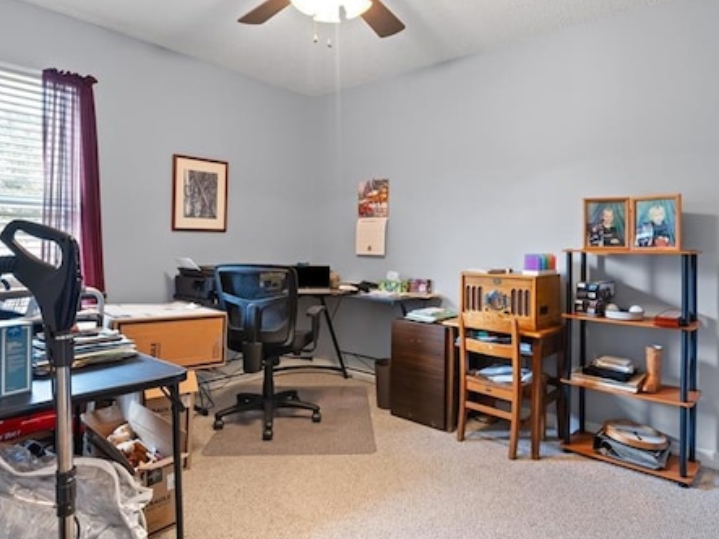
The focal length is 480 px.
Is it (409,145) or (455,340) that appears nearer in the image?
(455,340)

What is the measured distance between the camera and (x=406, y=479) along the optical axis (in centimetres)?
242

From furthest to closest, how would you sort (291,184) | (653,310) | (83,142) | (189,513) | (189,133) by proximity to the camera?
(291,184) > (189,133) > (83,142) > (653,310) > (189,513)

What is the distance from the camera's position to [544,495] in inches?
88.5

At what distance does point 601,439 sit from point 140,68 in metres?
3.86

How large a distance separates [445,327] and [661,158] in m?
1.60

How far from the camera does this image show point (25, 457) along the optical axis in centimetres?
137

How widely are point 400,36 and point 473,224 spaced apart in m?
1.41

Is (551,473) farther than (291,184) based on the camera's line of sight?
No

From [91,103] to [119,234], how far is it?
2.90 feet

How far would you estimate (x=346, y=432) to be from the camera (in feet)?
9.90

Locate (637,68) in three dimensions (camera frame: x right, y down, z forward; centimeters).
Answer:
(163, -118, 271)

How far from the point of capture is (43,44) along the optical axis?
301 centimetres

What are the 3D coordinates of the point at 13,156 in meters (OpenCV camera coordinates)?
(-2.08, -0.68, 2.95)

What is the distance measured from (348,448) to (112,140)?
260 centimetres

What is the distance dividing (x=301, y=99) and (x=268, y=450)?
322cm

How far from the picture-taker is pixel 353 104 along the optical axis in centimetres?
432

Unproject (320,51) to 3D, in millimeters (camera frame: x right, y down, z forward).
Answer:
(-285, -1637, 3549)

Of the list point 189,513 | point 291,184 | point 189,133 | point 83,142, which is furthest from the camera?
point 291,184

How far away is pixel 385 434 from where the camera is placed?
118 inches

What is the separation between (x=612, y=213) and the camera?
264cm

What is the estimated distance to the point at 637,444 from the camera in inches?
97.0
